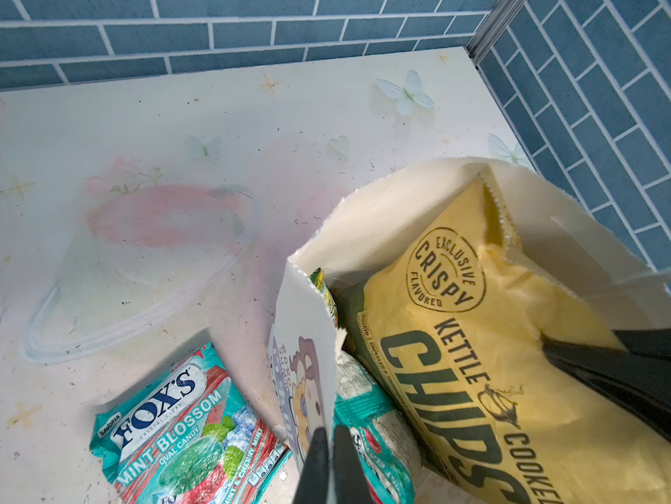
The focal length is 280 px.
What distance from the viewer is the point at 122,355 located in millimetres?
277

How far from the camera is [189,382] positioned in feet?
0.867

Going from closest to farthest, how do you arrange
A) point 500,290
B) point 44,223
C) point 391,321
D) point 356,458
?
1. point 356,458
2. point 500,290
3. point 391,321
4. point 44,223

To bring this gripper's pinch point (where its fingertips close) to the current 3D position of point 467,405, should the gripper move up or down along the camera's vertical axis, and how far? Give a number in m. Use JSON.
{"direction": "down", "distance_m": 0.023}

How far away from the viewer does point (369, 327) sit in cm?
21.0

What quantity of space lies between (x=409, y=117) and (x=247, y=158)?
0.304 meters

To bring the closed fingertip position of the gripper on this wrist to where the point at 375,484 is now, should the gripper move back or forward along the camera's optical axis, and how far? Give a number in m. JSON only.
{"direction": "forward", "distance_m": 0.065}

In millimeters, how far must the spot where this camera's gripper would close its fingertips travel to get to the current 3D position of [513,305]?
98

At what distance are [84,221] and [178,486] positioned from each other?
274 millimetres

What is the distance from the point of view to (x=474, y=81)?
2.054ft

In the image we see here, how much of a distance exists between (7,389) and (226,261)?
0.725ft

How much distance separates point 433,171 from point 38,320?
37.5 centimetres

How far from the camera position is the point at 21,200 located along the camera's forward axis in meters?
0.297

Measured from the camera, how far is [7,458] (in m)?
0.225

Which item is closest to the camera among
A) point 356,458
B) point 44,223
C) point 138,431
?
point 356,458

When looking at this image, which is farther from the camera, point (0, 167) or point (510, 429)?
point (0, 167)

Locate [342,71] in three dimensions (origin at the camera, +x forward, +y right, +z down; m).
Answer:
(0.511, 0.010, -0.287)

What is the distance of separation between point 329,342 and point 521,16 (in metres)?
0.804

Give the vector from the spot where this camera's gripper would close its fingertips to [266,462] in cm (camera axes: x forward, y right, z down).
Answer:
(17.4, -6.5, 13.7)

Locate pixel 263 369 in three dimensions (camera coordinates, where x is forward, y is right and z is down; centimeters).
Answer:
(31.3, -8.3, 12.6)

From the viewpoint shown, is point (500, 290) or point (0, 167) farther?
point (0, 167)

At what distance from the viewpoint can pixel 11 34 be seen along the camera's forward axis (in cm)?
31.6

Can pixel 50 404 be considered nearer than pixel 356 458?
No

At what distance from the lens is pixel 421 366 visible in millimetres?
171

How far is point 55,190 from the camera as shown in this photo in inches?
12.24

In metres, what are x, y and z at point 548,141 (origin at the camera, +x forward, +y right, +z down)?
(0.630, 0.451, -0.215)

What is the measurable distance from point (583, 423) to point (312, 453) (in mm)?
129
